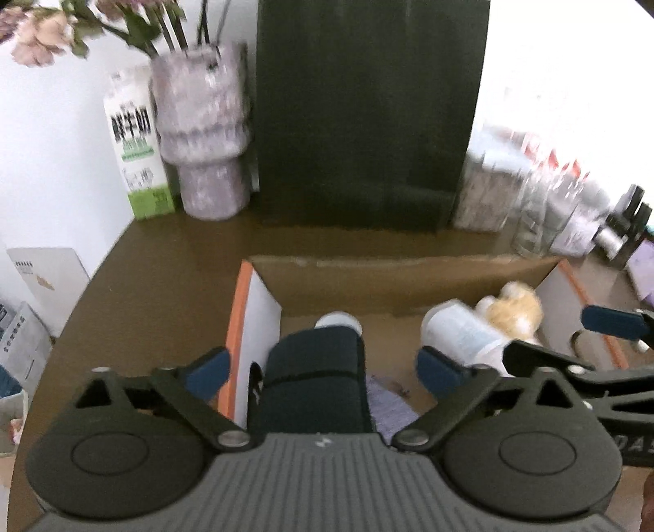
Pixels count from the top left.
Prompt: What's the z-distance of the spot at pixel column 380, row 67 from the camera? Round it. Answer in a sentence.
Response: Along the camera's viewing axis, the spot at pixel column 380, row 67 is 0.27 metres out.

Prompt: does the spot at pixel column 248, row 409 sit closer to the lens than the spot at pixel column 148, row 369 does
(Y/N)
Response: Y

Prompt: Out of the spot at pixel column 278, row 396 and the spot at pixel column 403, row 55, which is closer in? Answer in a sentence.
Response: In this photo, of the spot at pixel column 278, row 396 and the spot at pixel column 403, row 55, the one closer to the camera is the spot at pixel column 278, row 396.

Prompt: Which is farther out, the spot at pixel column 344, row 142 or the spot at pixel column 548, row 252? Answer in a sentence.
Response: Checking the spot at pixel column 344, row 142 against the spot at pixel column 548, row 252, the farther from the camera turns out to be the spot at pixel column 548, row 252.

Prompt: What's the straight distance from the spot at pixel column 148, row 369 over to the spot at pixel column 344, row 142? Round it. Answer in a sentence.
Response: The real-world distance between the spot at pixel column 148, row 369 and the spot at pixel column 344, row 142 is approximately 0.32 metres.

Prompt: How far would I have to move to get from the spot at pixel column 380, row 67 to the spot at pixel column 278, row 396 in a straight line? Round it. Answer in a sentence.
Response: The spot at pixel column 380, row 67 and the spot at pixel column 278, row 396 sit about 0.33 metres from each other.

